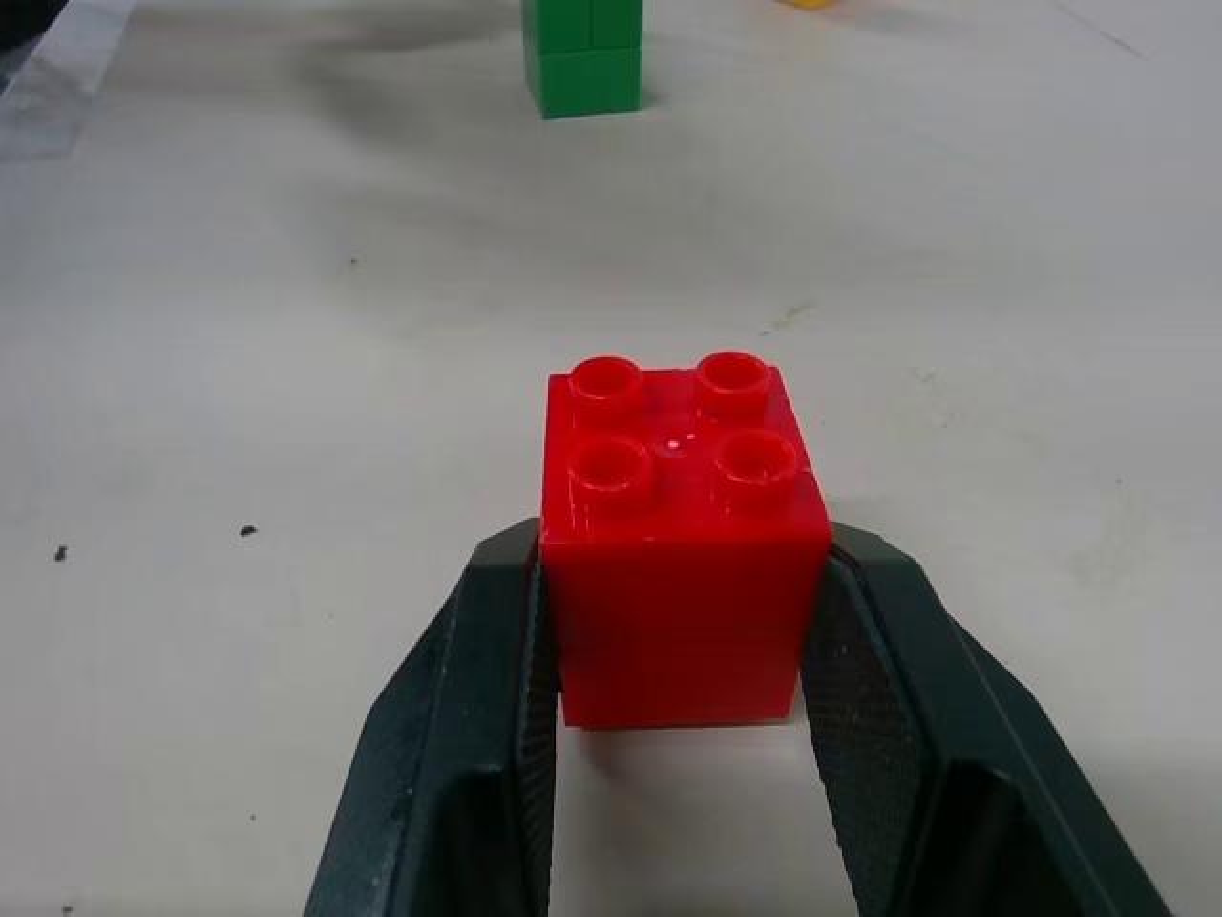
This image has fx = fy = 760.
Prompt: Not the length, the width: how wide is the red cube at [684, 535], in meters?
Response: 0.029 m

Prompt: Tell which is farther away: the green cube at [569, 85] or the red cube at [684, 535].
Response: the green cube

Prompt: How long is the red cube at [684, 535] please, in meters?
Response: 0.045 m

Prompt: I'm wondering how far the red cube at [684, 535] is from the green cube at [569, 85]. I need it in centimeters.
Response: 18.3 cm

